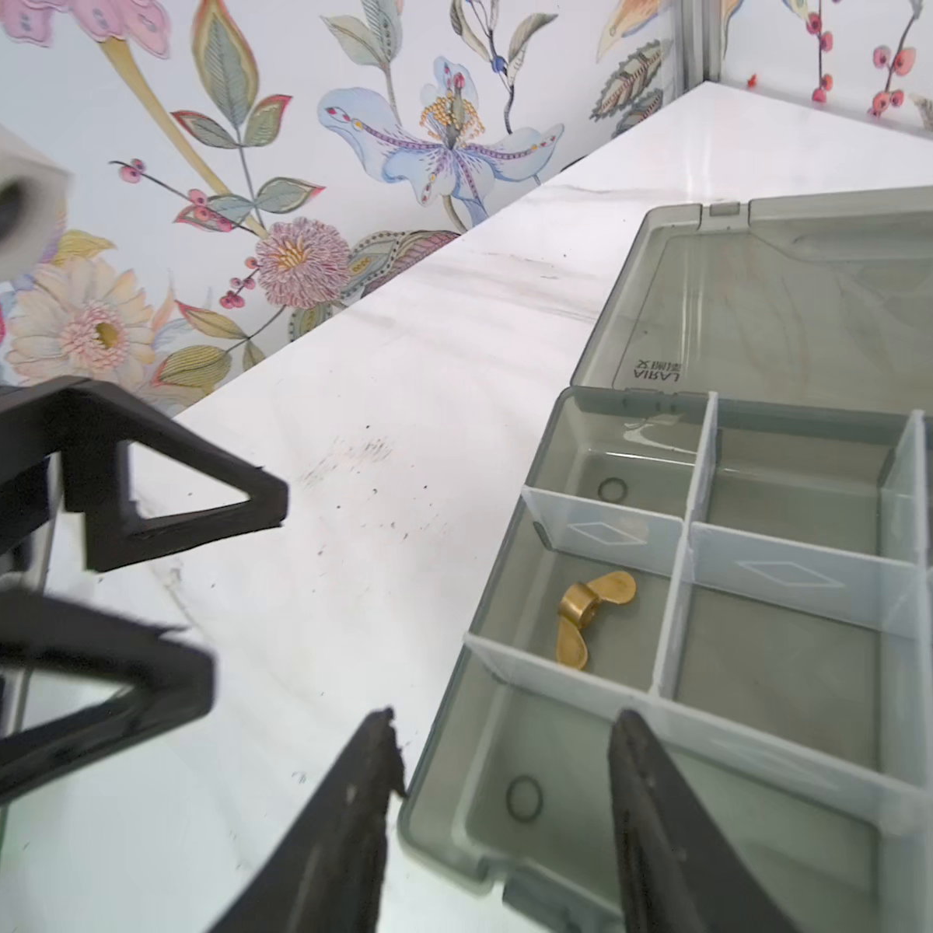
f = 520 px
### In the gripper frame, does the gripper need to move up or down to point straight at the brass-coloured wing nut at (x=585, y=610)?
down

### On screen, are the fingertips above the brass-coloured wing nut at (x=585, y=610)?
no

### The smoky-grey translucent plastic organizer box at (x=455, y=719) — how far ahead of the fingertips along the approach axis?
around 2.9 in

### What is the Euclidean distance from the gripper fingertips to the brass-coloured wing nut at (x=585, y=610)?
around 5.8 in

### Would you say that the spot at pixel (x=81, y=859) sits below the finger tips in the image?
yes

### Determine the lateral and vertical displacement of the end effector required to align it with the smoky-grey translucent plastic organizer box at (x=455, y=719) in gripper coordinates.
left by 0.5 in, down by 3.7 in

